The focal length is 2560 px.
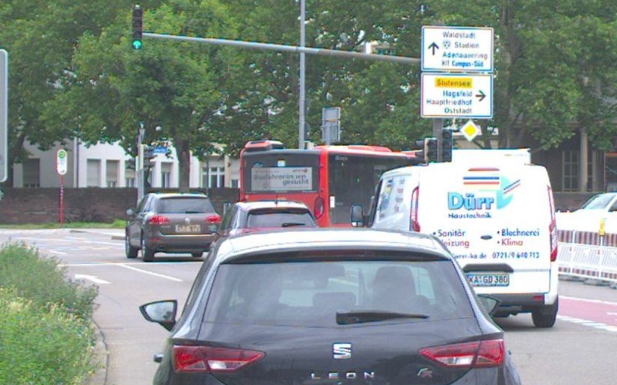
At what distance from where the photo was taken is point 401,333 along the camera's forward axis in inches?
442

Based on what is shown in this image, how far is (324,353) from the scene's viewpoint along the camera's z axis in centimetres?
1117

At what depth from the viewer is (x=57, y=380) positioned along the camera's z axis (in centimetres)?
1628

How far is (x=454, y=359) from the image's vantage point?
11198 mm

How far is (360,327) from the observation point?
36.3 ft

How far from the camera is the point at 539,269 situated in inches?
1162

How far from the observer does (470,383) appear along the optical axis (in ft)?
36.8

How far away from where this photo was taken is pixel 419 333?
11249mm

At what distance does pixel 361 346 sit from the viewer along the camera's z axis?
1113cm
